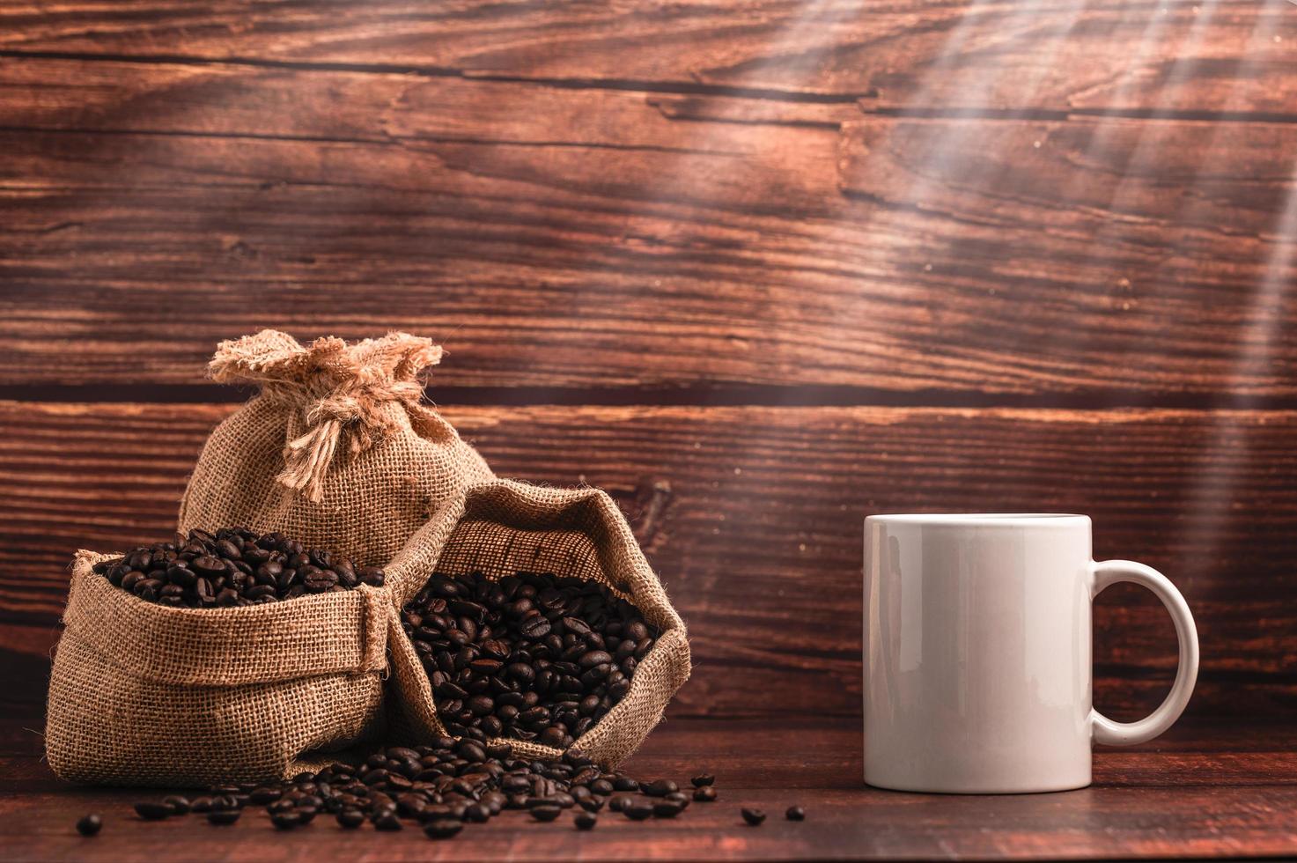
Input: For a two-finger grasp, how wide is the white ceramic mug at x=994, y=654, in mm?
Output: Probably around 118mm.
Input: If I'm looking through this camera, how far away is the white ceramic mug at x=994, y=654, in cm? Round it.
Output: 69cm from the camera.
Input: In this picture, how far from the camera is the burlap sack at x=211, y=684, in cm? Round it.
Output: Roughly 68cm.
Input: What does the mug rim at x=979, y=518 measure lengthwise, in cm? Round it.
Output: Roughly 8cm.
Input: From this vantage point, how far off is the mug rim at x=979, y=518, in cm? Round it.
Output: 70cm.
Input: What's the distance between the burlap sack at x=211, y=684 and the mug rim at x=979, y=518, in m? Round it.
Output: approx 0.28m
